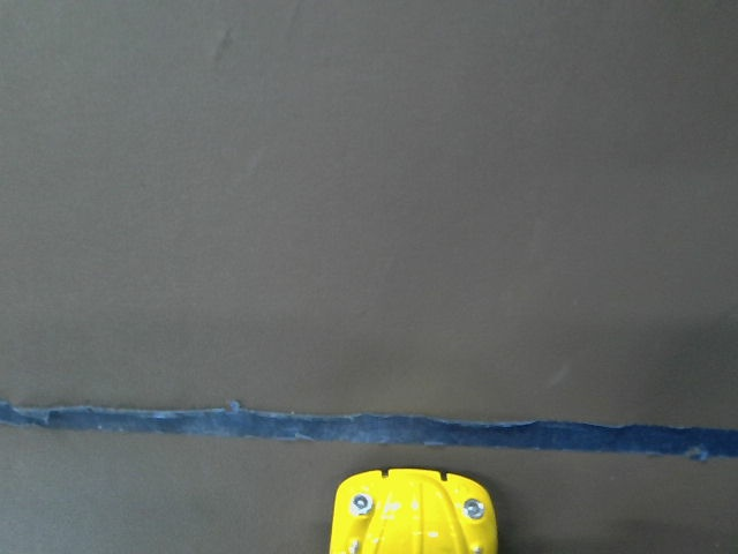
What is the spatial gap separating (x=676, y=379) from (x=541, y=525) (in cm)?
6.2

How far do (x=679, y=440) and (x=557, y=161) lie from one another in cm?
9.6

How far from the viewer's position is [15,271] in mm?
151

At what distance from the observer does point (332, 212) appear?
150mm

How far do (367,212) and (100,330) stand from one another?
84mm

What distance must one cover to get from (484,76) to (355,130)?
1.47 inches

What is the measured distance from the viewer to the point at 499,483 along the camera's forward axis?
0.168 meters

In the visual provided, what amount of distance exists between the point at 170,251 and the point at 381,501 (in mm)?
90

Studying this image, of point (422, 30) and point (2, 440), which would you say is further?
point (2, 440)

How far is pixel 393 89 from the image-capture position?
0.143 metres

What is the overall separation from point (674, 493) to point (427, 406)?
0.280 feet

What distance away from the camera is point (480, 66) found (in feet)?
0.468

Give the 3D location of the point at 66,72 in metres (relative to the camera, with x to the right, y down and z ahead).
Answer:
(-0.080, -0.055, 0.141)

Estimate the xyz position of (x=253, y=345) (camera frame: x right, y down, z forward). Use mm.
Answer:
(-34, 19, 157)

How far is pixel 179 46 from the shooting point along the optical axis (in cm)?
14.0

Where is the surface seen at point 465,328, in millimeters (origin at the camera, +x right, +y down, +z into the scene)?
(28, 14, 158)

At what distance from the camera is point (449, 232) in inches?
5.97

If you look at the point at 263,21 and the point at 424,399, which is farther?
the point at 424,399

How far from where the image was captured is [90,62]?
14.0 cm

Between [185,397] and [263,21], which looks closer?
[263,21]

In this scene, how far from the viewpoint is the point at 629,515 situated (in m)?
0.172
